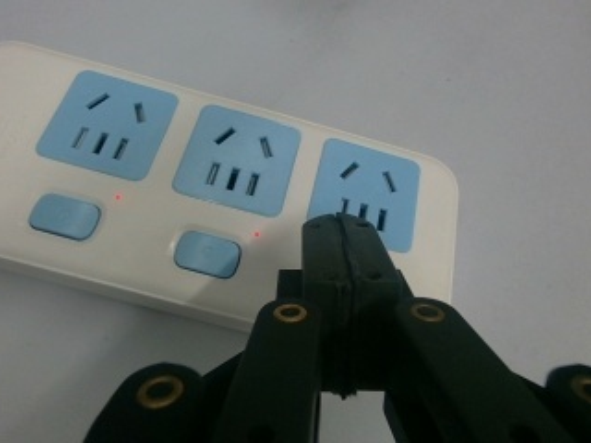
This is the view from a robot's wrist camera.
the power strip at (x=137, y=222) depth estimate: 116 mm.
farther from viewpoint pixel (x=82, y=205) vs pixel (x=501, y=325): Pixel (x=501, y=325).
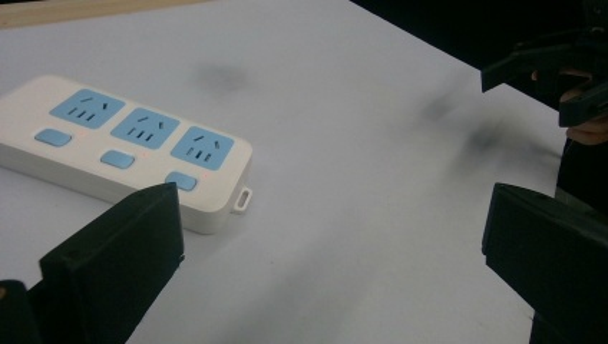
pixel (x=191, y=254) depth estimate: 196 mm.
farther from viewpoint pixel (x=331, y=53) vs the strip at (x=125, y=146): Pixel (x=331, y=53).
